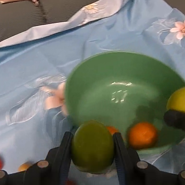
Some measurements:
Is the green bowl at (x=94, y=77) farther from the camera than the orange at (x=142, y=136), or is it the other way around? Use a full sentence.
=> In this photo, of the green bowl at (x=94, y=77) and the orange at (x=142, y=136), the more distant one is the green bowl.
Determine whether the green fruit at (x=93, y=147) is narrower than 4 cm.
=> Yes.
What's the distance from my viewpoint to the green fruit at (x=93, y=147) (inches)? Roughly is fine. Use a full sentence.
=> The camera is separated from the green fruit at (x=93, y=147) by 4 in.
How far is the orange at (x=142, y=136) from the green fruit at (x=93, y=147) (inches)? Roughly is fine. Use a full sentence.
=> The estimated distance from the green fruit at (x=93, y=147) to the orange at (x=142, y=136) is 5 in.
